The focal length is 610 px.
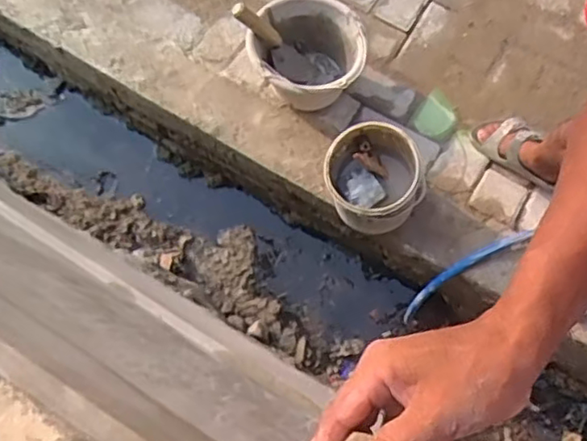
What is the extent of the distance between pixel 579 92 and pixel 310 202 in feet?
2.058

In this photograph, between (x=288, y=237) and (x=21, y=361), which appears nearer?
(x=21, y=361)

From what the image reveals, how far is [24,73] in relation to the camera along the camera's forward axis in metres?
1.728

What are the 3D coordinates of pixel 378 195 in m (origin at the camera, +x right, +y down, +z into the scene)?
(0.163, -0.047, 1.143)

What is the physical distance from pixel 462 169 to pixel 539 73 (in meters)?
0.281

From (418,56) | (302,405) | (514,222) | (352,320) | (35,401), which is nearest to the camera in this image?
(35,401)

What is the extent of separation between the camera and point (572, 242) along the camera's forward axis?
1.150 feet

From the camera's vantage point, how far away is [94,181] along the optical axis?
1.680 m

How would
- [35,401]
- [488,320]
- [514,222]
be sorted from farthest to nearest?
[514,222] → [35,401] → [488,320]

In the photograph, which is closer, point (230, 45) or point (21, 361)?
point (21, 361)

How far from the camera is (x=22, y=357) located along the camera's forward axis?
430 mm

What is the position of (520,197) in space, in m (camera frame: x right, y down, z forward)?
(0.468, -0.047, 1.212)

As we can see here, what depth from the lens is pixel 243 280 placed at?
1.575 m

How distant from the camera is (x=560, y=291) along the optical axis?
341 mm

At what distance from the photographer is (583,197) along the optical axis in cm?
36.1

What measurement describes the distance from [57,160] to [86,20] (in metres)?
0.439

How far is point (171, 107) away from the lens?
136.3 cm

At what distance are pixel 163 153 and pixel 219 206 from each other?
206mm

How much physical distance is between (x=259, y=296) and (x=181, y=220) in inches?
11.27

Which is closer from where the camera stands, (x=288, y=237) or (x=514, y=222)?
(x=514, y=222)

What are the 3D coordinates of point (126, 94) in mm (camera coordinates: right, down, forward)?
(-374, -291, 1442)

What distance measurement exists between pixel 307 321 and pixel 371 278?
7.50 inches

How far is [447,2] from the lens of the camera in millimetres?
1320
